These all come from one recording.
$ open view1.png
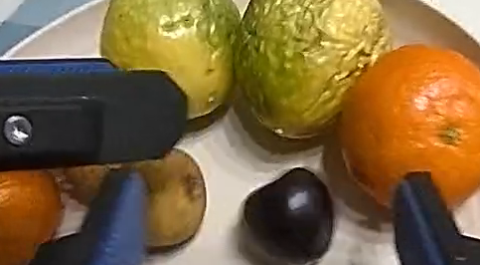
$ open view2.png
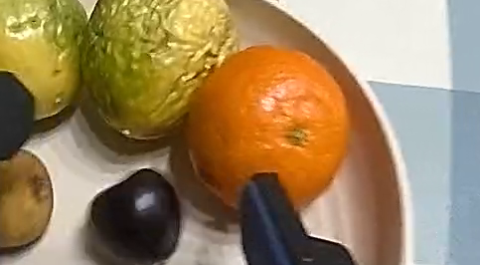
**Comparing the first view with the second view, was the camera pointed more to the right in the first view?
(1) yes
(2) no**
(2)

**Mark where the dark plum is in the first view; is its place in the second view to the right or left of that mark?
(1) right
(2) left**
(2)

